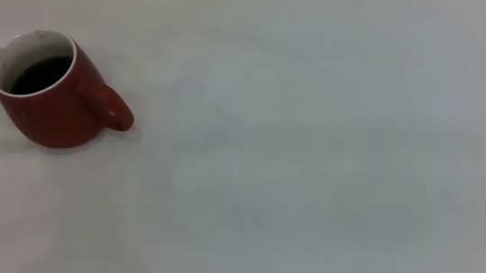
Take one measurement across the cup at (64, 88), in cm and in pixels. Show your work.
Physical size ≈ 9.7 cm
Edge pixels: (17, 127), (93, 66)
Size in pixels = √((93 − 17)² + (127 − 66)²) = 97 px
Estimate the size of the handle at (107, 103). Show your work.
Physical size ≈ 5.6 cm
Edge pixels: (93, 84), (126, 129)
Size in pixels = √((126 − 93)² + (129 − 84)²) = 56 px
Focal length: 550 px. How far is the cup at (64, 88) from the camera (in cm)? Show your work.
Depth = focal length × physical size / size in pixels = 550 × 9.7 / 97 = 55.0 cm
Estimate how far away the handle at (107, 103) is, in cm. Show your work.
Depth = focal length × physical size / size in pixels = 550 × 5.6 / 56 = 55.0 cm
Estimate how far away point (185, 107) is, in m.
0.589
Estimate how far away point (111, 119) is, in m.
0.545
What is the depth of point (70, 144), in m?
0.562
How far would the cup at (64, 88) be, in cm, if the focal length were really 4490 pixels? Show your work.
Depth = focal length × physical size / size in pixels = 4490 × 9.7 / 97 = 449.0 cm
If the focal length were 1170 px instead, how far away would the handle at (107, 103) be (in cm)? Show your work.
Depth = focal length × physical size / size in pixels = 1170 × 5.6 / 56 = 117.0 cm
